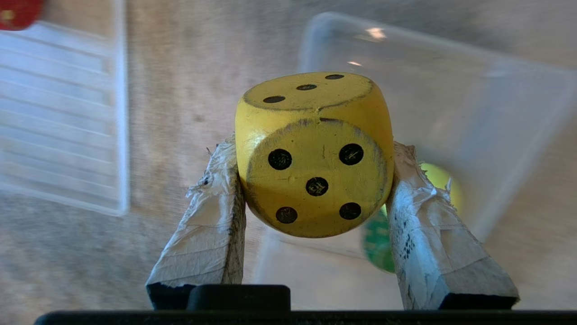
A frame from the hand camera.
[INFO] camera depth of point (363,233): 0.334 m.
[INFO] point (106,59) or point (16,16) in front: Point (16,16).
[INFO] point (332,56) camera distance: 0.263 m.
[INFO] estimated 3D distance, point (113,24) to point (332,56): 0.205 m.
[INFO] nearer item, point (113,24) vs point (135,215): Point (113,24).
[INFO] direct distance point (16,16)–point (363,233): 0.378 m.
[INFO] camera depth of point (539,258): 0.337 m.
